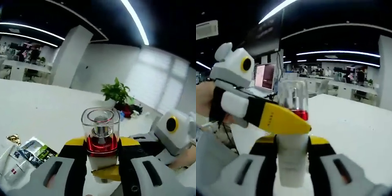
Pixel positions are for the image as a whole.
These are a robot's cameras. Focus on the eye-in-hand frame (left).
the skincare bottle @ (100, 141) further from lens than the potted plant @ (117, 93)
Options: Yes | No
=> No
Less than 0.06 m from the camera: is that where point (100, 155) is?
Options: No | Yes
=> No
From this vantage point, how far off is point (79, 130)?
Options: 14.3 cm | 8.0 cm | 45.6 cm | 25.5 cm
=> 45.6 cm
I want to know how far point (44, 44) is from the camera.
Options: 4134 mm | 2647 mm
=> 4134 mm
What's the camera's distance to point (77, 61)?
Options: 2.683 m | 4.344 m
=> 2.683 m
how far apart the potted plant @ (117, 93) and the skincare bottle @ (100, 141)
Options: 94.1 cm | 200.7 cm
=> 94.1 cm
